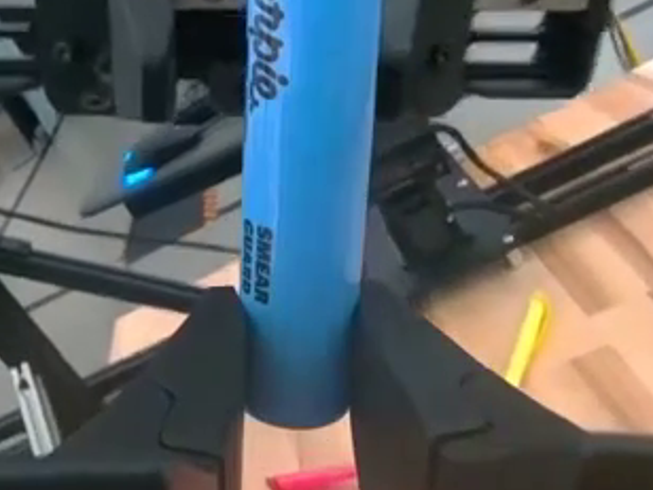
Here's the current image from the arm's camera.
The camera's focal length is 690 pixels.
Prompt: Report the depth value at the spot at pixel <54, 391>. Roughly is fine.
Response: about 61 centimeters

Prompt: Report the depth value at the spot at pixel <274, 247>. Roughly is fine.
Response: about 9 centimeters

Prompt: Report the depth value at the spot at pixel <270, 344>. Roughly is fine.
Response: about 10 centimeters

Prompt: Report the depth value at the spot at pixel <138, 51>. Roughly is fine.
Response: about 10 centimeters

Prompt: Report the depth value at the spot at pixel <51, 278>. Roughly is fine.
Response: about 55 centimeters

Prompt: Report the depth value at the spot at pixel <270, 41>. Roughly is fine.
Response: about 8 centimeters

